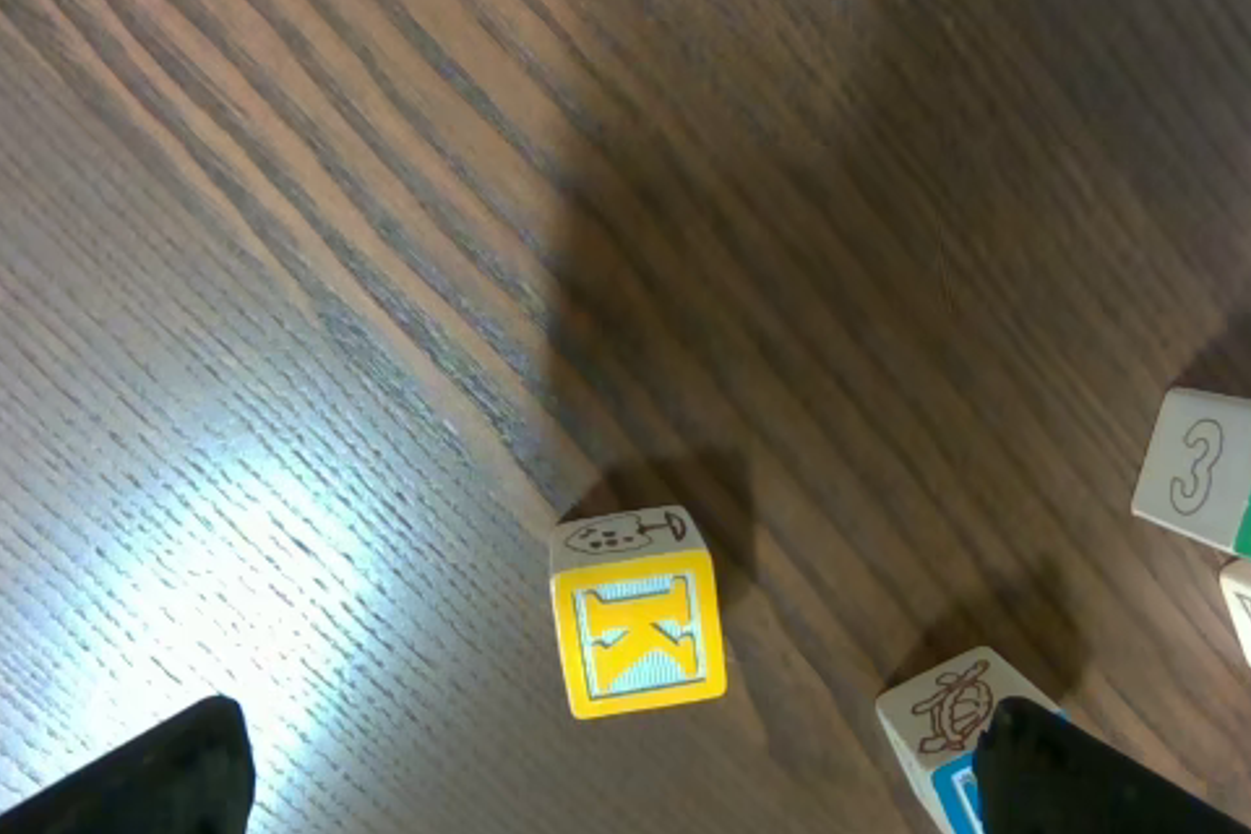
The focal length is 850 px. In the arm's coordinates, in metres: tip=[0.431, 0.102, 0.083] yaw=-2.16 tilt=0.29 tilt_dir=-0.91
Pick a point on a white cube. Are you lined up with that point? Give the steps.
White cube: at (934, 710)
Spot straight below the gripper: (571, 577)
Error right in the image ≈ 0.080 m
Error up in the image ≈ -0.038 m
Image right, in the arm's axes = (cos(yaw), sin(yaw)) = (cos(-2.16), sin(-2.16)) = (-0.556, -0.831)
Image up, in the arm's axes = (-sin(yaw), cos(yaw)) = (0.831, -0.556)
Move = error right * image right + error up * image up = 0.080 * (-0.556, -0.831) + (-0.038) * (0.831, -0.556) = (-0.076, -0.045) m
Target = tip + move = (0.431, 0.102) + (-0.076, -0.045) = (0.355, 0.057) m
Distance to move = sqrt((-0.076)^2 + (-0.045)^2) = 0.088 m
Lined up (within 0.02 m)? 0.088 >= 0.02, so no
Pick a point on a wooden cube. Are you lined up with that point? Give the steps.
Wooden cube: at (634, 587)
Spot straight below the gripper: (571, 577)
Error right in the image ≈ 0.011 m
Error up in the image ≈ -0.002 m
Image right, in the arm's axes = (cos(yaw), sin(yaw)) = (cos(-2.16), sin(-2.16)) = (-0.556, -0.831)
Image up, in the arm's axes = (-sin(yaw), cos(yaw)) = (0.831, -0.556)
Move = error right * image right + error up * image up = 0.011 * (-0.556, -0.831) + (-0.002) * (0.831, -0.556) = (-0.008, -0.008) m
Target = tip + move = (0.431, 0.102) + (-0.008, -0.008) = (0.423, 0.094) m
Distance to move = sqrt((-0.008)^2 + (-0.008)^2) = 0.011 m
Lined up (within 0.02 m)? 0.011 < 0.02, so yes
